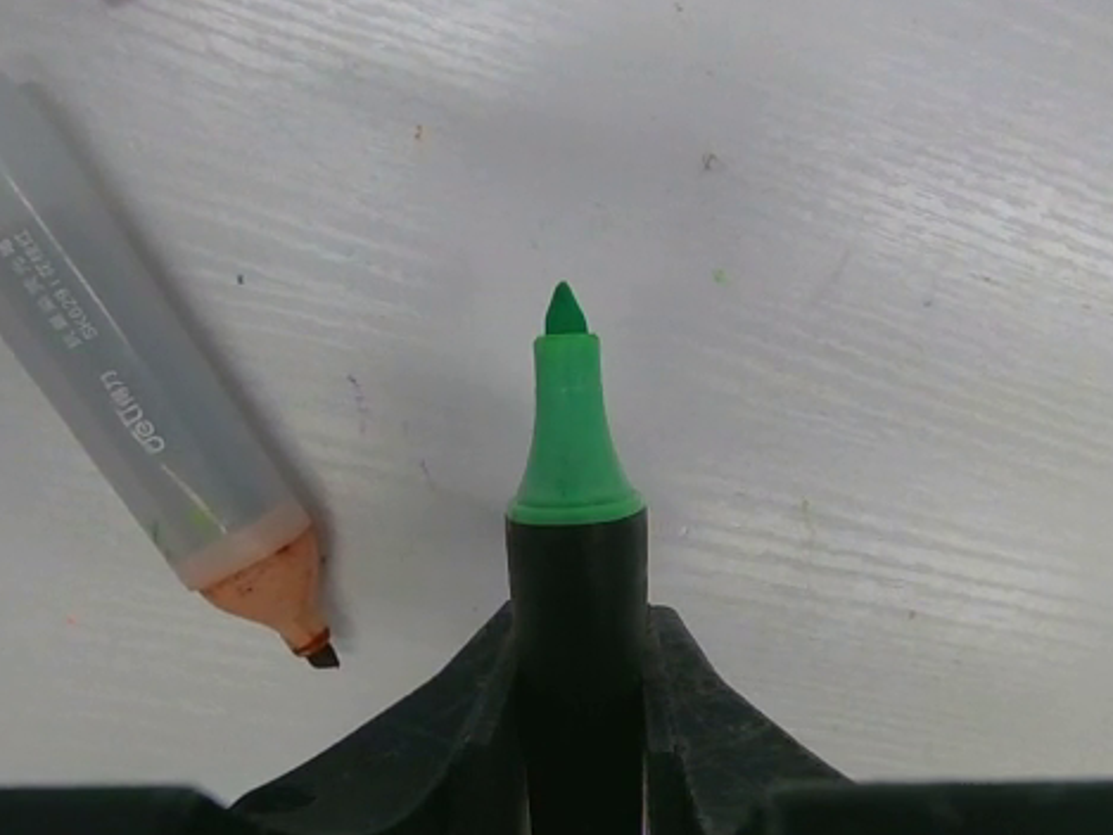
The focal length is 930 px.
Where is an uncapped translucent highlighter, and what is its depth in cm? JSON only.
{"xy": [112, 375], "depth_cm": 13.9}
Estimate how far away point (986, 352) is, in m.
0.163
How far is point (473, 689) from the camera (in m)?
0.104
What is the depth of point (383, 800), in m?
0.072
